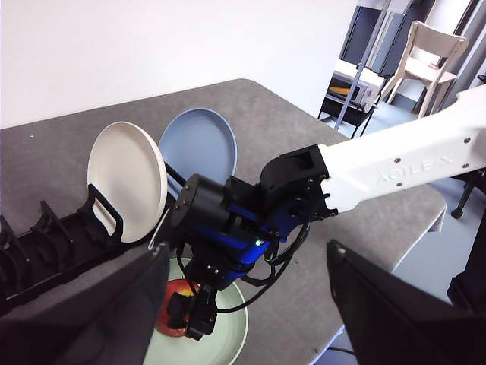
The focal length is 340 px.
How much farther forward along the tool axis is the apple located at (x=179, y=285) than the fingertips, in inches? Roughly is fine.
12 in more.
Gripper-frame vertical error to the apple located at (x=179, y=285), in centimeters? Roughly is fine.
The gripper should go 24 cm down.
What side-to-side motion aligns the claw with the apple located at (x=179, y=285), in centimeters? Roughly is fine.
Maybe 10 cm left.
